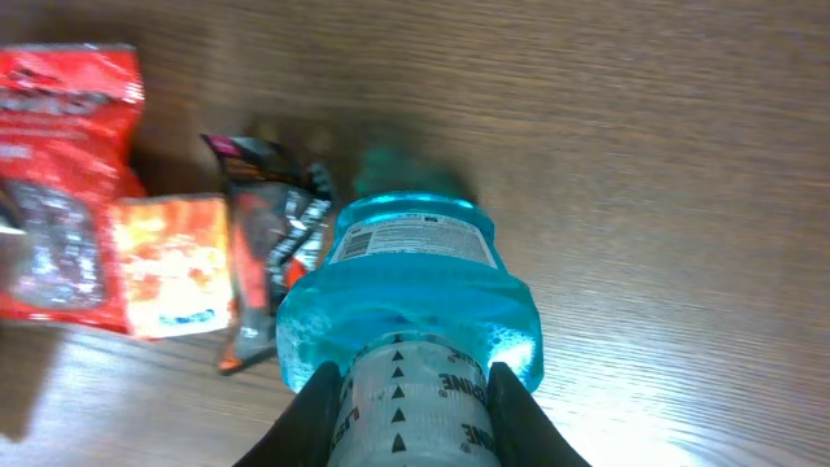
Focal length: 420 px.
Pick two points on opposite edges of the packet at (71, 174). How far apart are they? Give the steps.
Actual span ≈ 15.5 cm
Edge pixels: (71, 44), (71, 322)
Span in pixels = 322 − 44 = 278 px
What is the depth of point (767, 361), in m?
0.230
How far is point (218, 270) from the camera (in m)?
0.226
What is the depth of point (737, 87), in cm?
20.6
